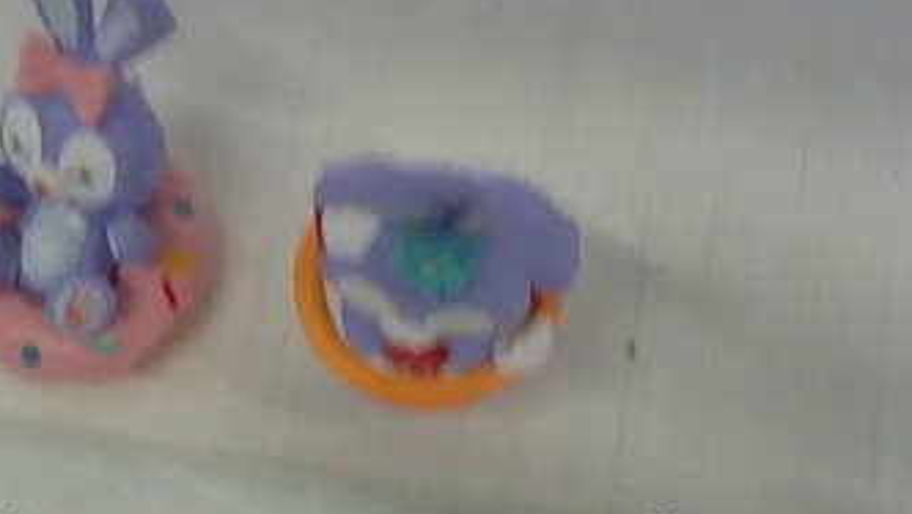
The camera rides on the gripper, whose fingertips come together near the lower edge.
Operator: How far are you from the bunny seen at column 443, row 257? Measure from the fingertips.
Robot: 4.8 cm.
